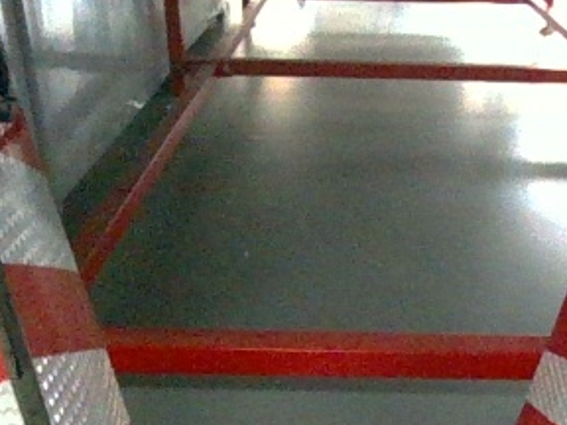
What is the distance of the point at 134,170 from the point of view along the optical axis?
4.533 feet

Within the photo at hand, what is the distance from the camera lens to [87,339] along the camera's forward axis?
53.6 centimetres

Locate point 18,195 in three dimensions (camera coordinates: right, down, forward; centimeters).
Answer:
(-14.6, -0.8, 46.8)

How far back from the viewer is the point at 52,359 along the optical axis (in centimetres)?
47.1

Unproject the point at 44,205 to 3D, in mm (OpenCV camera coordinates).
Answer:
(-143, -3, 504)

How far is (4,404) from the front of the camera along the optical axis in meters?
0.443

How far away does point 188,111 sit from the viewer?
168.9 cm

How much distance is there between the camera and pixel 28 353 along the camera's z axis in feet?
1.449

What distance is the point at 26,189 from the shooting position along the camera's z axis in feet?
1.586

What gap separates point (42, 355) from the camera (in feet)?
1.506

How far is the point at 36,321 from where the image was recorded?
459 mm
